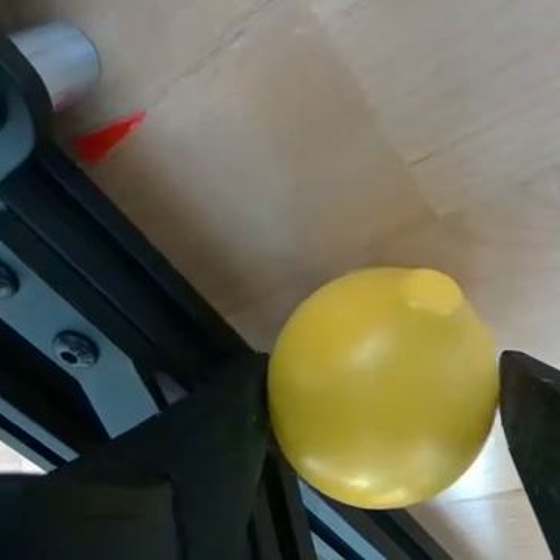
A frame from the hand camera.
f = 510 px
<question>width of the yellow fruit at (385, 386)?
A. 4.3 centimeters
B. 2.0 centimeters
C. 0.5 centimeters
D. 1.0 centimeters</question>
<answer>A</answer>
<question>Could you estimate how far the yellow fruit at (385, 386) is from the camera?
A. 8.6 centimeters
B. 5.1 centimeters</question>
<answer>A</answer>
